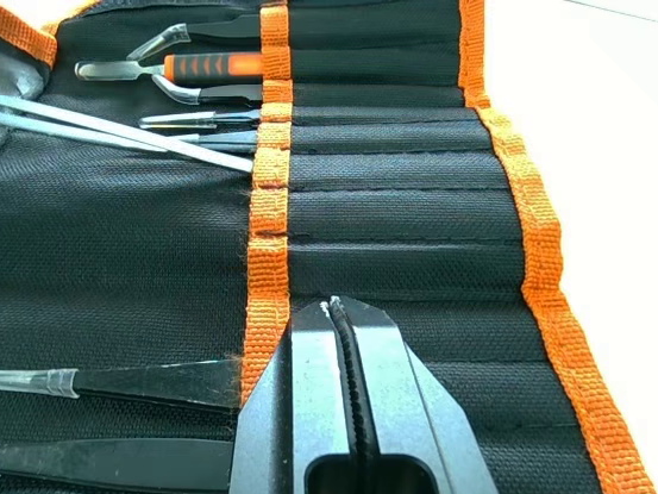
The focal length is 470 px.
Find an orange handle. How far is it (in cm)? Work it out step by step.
Pixel: (199, 68)
Opposite edges: (164, 71), (262, 67)
Size in the image = √((262 − 164)² + (71 − 67)²) = 98 px
Actual size ≈ 3.7 cm
Depth = focal length × actual size ÷ size in the image = 470 × 3.7 ÷ 98 = 17.7 cm
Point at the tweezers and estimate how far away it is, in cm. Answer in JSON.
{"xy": [75, 125], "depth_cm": 16.0}
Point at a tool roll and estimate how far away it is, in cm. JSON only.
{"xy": [60, 252], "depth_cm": 12.4}
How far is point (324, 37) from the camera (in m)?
0.170
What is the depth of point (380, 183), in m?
0.132
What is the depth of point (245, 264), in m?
0.120
